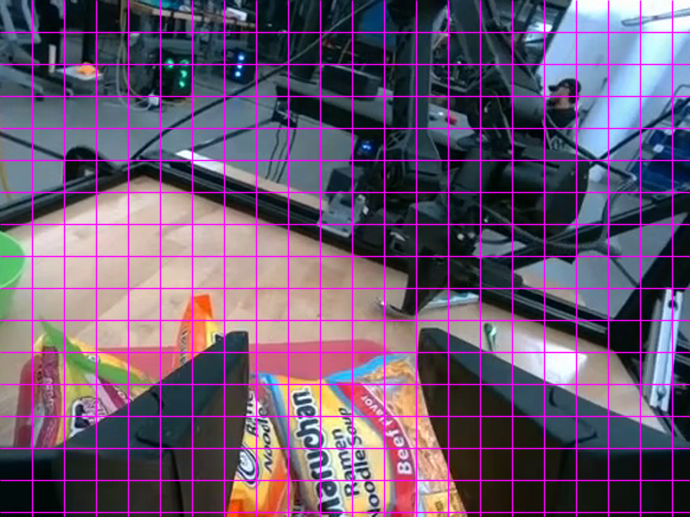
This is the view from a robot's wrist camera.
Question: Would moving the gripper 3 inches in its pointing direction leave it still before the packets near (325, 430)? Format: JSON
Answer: {"result": true}

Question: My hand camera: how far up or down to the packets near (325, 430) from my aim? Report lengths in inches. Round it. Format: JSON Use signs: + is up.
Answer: {"up_in": -5}

